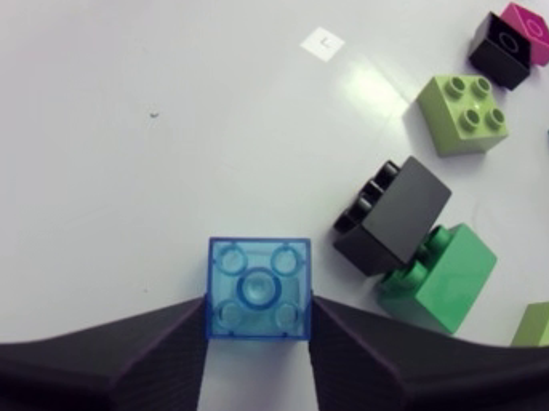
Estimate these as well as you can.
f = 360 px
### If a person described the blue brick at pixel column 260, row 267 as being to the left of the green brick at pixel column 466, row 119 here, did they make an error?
no

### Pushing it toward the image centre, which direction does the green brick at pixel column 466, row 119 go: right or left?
left

